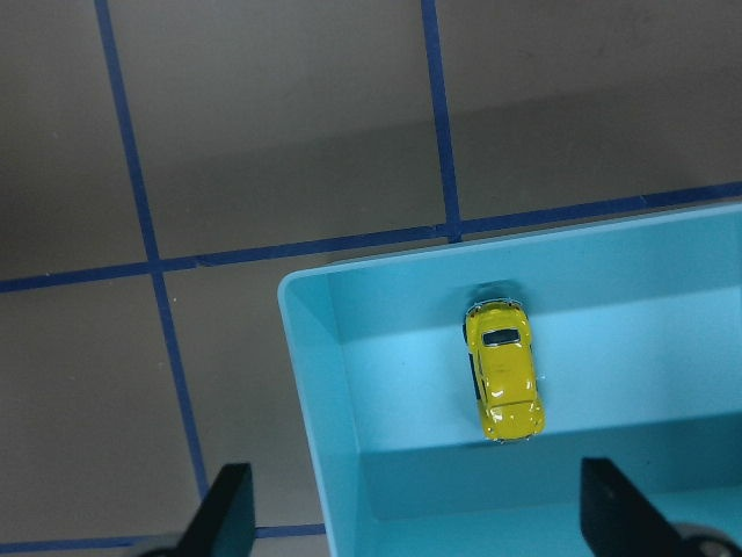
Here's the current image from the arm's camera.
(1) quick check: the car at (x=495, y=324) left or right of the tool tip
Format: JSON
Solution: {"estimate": "right"}
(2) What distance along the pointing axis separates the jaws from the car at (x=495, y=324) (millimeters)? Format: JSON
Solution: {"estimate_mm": 228}
